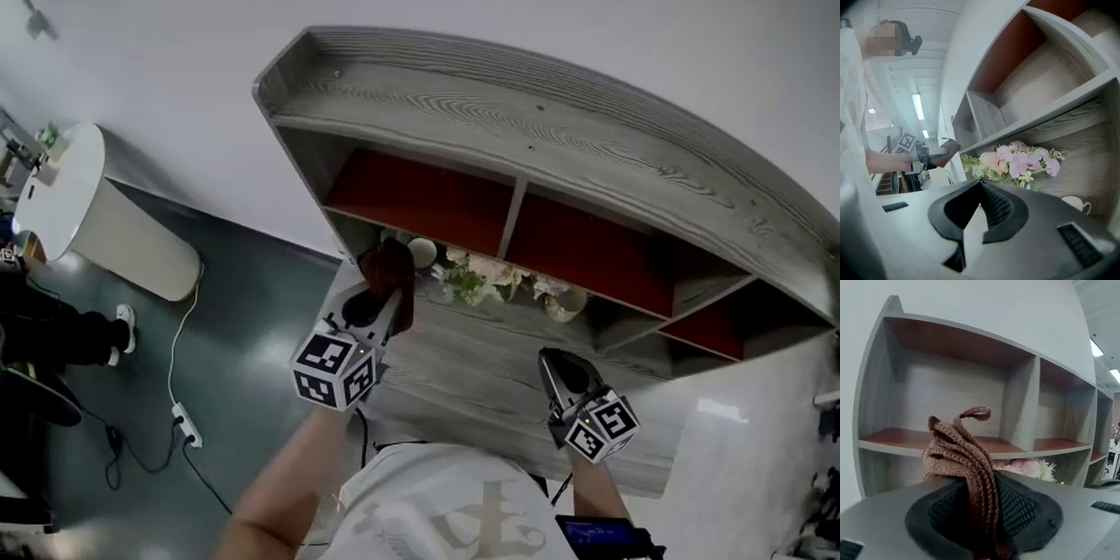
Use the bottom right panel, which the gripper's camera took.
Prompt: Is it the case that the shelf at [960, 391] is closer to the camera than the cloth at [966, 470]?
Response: no

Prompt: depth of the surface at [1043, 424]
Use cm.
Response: approximately 40.2cm

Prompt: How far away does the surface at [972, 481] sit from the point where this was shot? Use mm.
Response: approximately 91mm

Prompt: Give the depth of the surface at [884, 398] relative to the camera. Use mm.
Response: approximately 221mm

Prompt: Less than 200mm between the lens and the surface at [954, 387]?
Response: no

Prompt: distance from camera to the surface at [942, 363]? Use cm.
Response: approximately 28.2cm

